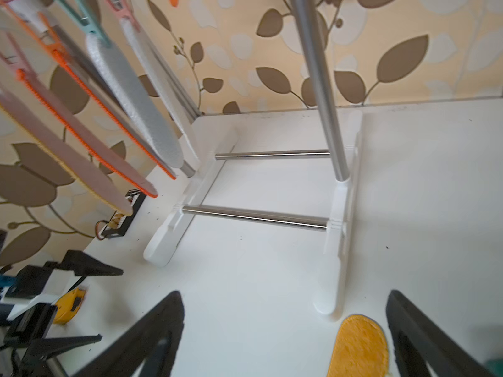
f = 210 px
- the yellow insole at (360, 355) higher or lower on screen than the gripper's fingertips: Lower.
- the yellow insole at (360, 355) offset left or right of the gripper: Right by 3.6 in.
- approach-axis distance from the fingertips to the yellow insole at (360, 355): 3.2 in.
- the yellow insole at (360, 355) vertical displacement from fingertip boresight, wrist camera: Down by 7.8 in.
